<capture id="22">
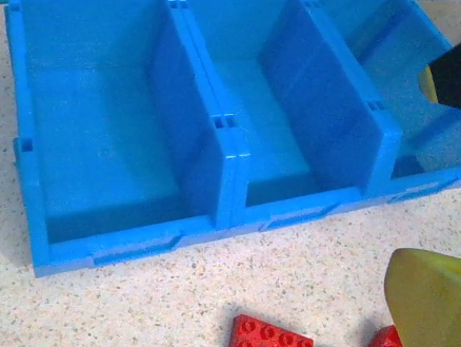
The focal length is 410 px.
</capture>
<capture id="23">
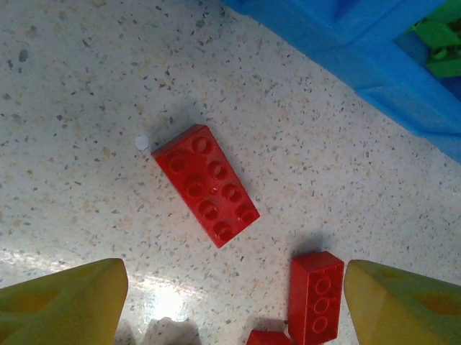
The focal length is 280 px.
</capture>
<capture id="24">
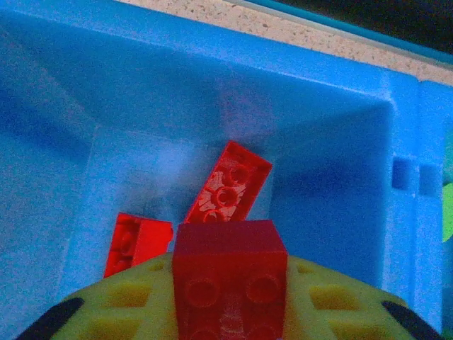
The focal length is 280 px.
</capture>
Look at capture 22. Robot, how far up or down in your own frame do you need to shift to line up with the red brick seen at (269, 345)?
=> down by 23.5 cm
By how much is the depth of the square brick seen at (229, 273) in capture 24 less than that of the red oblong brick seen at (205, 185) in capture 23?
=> 7.4 cm
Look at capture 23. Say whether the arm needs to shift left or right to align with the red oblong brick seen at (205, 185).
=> left
